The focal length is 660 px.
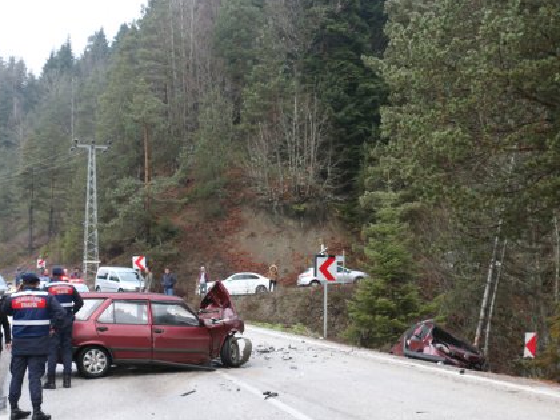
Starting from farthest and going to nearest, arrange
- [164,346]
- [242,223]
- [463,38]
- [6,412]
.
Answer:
[242,223], [463,38], [164,346], [6,412]

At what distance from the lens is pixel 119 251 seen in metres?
50.9

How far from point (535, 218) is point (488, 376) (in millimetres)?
5892

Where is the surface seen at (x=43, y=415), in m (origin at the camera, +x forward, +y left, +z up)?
(8.14, 2.93, -2.54)

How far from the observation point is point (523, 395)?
9.51m

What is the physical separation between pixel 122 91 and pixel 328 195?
18979 millimetres

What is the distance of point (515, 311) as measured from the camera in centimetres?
2809

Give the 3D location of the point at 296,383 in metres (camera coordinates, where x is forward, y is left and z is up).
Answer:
(11.13, -0.28, -2.93)

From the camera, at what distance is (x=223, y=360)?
13.2 meters

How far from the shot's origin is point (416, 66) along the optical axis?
14.6 metres

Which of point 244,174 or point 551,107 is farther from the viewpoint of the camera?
point 244,174

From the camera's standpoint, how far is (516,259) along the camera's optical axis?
82.2 ft

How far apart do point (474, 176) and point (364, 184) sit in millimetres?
27608

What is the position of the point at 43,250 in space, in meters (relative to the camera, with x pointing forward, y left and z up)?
(67.38, 24.08, -4.08)

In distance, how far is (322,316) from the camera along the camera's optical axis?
31.8m

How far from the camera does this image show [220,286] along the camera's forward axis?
14033 mm

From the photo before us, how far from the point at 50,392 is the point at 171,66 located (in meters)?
52.1

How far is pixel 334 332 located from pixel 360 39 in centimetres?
2541

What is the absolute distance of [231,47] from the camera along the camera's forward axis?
191 feet

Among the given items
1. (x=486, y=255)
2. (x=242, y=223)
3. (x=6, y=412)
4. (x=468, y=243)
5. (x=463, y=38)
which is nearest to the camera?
(x=6, y=412)

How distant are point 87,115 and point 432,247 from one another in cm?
6134

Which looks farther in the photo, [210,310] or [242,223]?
[242,223]

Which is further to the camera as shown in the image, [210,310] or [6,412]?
[210,310]
